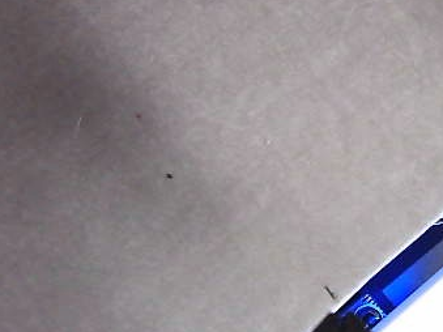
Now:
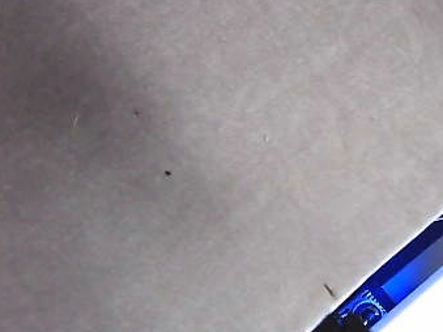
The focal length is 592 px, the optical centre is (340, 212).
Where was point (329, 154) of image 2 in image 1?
[330, 157]
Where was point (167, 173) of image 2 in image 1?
[169, 176]
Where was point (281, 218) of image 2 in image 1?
[282, 221]
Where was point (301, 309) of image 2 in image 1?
[301, 311]
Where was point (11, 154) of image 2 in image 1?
[13, 158]
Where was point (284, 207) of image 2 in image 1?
[284, 209]
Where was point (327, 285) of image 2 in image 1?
[328, 287]
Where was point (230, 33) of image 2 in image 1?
[231, 37]
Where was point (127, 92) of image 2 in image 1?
[129, 95]
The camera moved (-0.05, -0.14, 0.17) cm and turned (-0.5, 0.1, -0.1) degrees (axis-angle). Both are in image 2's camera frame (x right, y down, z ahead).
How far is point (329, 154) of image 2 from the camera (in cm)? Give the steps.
In image 1: (330, 157)
Lens distortion: small
Without the rotation = (330, 157) rotated by (0.5, -0.1, 0.1) degrees = (329, 152)
Shift in y = 152 - 154 = -2 px, too small to triangulate
Estimated depth ≈ 33.9 cm
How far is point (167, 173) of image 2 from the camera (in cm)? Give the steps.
In image 1: (169, 176)
Lens distortion: small
Without the rotation = (169, 176) rotated by (0.5, -0.1, 0.1) degrees = (168, 170)
Shift in y = 170 - 173 = -3 px, too small to triangulate
Estimated depth ≈ 31.6 cm
